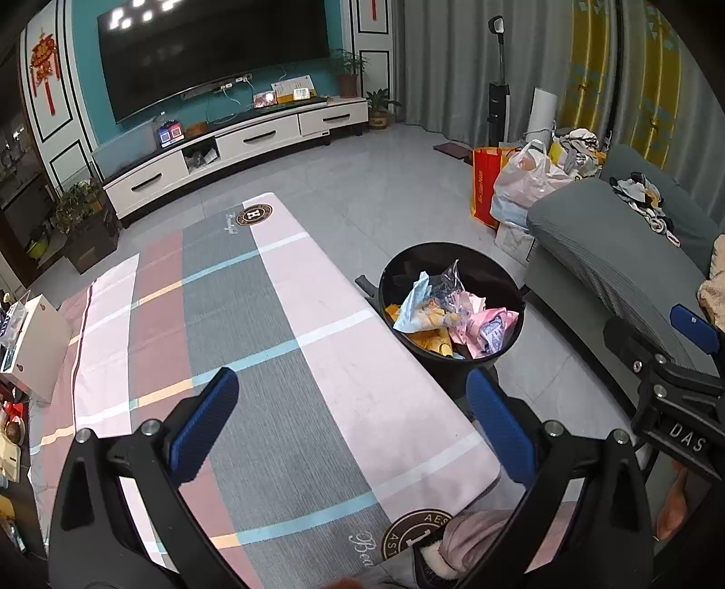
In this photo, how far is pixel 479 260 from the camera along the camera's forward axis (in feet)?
1.435

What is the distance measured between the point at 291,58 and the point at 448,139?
4.826 ft

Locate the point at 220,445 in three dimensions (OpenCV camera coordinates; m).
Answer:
(-0.150, 0.176, 0.256)

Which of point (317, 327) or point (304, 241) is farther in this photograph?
point (304, 241)

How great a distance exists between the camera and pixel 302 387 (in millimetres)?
308

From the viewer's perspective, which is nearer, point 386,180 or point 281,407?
point 281,407

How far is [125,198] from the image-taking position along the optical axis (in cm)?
131.1

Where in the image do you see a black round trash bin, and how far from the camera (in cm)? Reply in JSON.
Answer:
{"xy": [494, 277], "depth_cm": 42.4}

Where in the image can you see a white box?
(36, 345)

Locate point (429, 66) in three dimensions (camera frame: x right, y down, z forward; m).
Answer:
(0.672, -1.944, 1.749)

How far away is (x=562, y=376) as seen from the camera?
26.47 inches

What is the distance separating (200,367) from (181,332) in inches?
3.06

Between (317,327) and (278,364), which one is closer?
(278,364)

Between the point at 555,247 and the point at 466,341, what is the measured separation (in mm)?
463

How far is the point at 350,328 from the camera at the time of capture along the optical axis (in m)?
0.360

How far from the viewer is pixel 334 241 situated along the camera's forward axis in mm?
1156

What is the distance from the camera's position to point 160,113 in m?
1.292

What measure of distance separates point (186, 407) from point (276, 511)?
22.8cm

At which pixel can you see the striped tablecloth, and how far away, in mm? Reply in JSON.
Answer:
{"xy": [254, 345], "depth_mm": 349}

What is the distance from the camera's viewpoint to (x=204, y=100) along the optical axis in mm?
1431
